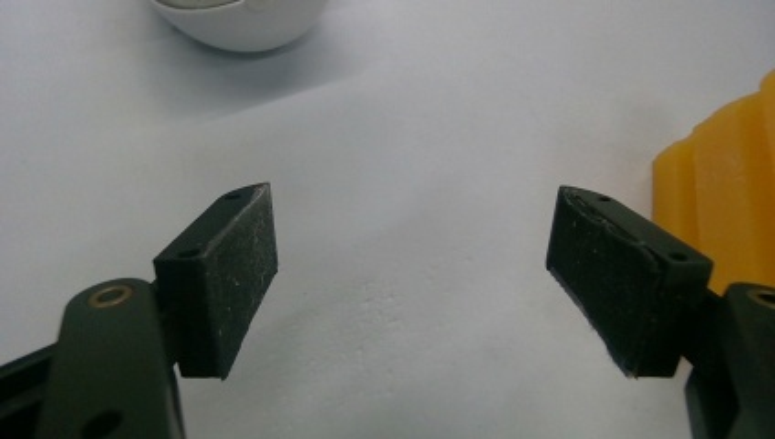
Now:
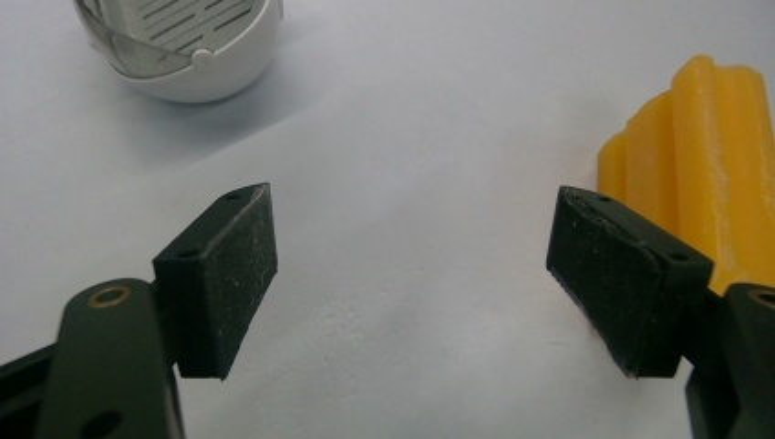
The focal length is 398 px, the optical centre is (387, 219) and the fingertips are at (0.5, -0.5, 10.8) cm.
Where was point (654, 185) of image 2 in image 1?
[737, 190]
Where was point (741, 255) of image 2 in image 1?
out of view
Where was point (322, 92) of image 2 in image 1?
[366, 62]
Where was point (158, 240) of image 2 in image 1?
[176, 206]
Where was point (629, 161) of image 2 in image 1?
[699, 167]
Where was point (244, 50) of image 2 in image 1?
out of view
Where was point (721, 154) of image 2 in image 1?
out of view
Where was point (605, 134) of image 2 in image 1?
[662, 143]
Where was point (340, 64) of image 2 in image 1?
[388, 37]
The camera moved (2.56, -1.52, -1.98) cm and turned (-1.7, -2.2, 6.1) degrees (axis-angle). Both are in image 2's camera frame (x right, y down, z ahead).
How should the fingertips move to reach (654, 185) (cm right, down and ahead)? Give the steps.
Match in image 1: (737, 190)
Lens distortion: small
With the camera's turn undone = (737, 190) rotated by (1.7, 2.2, -6.1) degrees = (761, 137)
Disparity in x = 761 - 654 = 107 px
Pixels from centre = 761 - 387 = 374 px
Depth = (focal length * move right - pixels from centre * move ahead) / disparity = (398 * 2.56 - 374 * (-1.98)) / 107 = (1018.88 - (-740.52)) / 107 = 1759.4 / 107 = 16.4 cm
Right of the camera = (x - centre x) * depth / focal length = (654 - 387) * 16.4 / 398 = 11.0 cm
Down from the camera = (y - centre y) * depth / focal length = (185 - 219) * 16.4 / 398 = -1.4 cm
From the fingertips = (right, down, depth) - fingertips = (11.0, -1.4, 16.4) - (0.5, -0.5, 10.8) = (10.5, -0.9, 5.6) cm
If I closed now, would that point be between the fingertips? no
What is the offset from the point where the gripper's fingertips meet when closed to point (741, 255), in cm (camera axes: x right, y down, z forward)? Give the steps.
Match in image 1: out of view, so can't triangulate
Depth ≈ 12.1 cm
Right of the camera = (x - centre x) * depth / focal length = (741 - 387) * 12.1 / 398 = 10.8 cm
Down from the camera = (y - centre y) * depth / focal length = (255 - 219) * 12.1 / 398 = 1.1 cm
From the fingertips = (right, down, depth) - fingertips = (10.8, 1.1, 12.1) - (0.5, -0.5, 10.8) = (10.3, 1.6, 1.3) cm
If I closed now, would that point be between the fingertips? no
